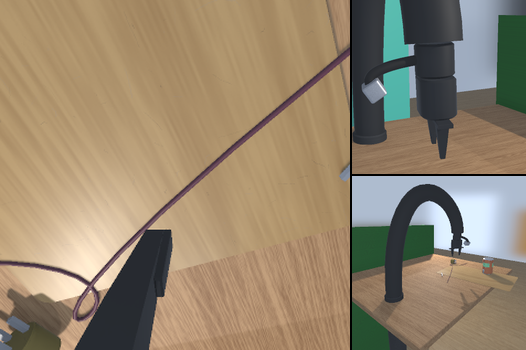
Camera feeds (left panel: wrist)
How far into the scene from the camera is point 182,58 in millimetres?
228

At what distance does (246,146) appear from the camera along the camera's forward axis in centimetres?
25.4

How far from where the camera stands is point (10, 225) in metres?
0.312

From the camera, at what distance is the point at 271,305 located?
0.338 meters

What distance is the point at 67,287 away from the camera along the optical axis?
1.131 ft

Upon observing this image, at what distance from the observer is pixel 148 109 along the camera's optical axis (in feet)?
0.813

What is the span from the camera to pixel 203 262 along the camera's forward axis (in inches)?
12.40

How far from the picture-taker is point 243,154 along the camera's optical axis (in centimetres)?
25.7

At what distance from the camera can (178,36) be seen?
0.221m

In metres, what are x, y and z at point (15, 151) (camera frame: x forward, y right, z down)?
(0.275, -0.096, -0.015)
